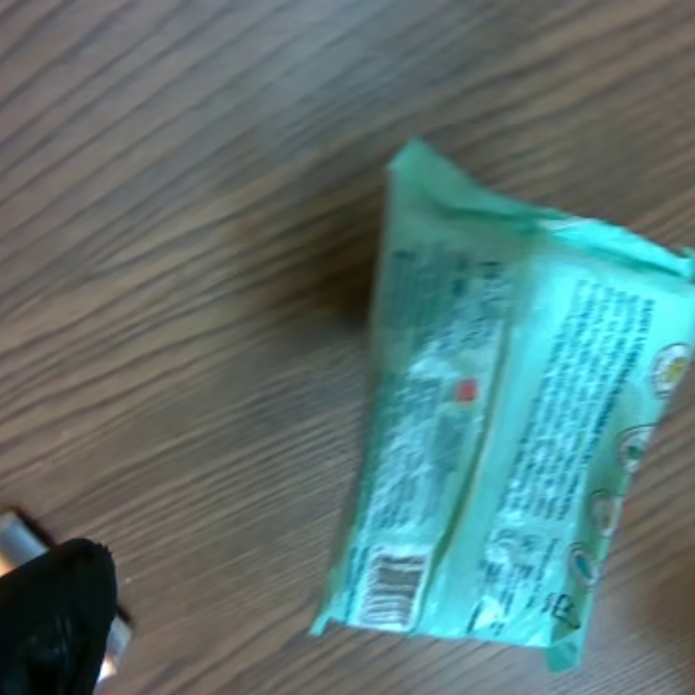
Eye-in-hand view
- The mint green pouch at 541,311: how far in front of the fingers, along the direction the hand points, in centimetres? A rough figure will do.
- approximately 5 cm
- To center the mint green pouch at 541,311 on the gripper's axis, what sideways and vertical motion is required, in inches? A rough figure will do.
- right by 1 in, up by 1 in
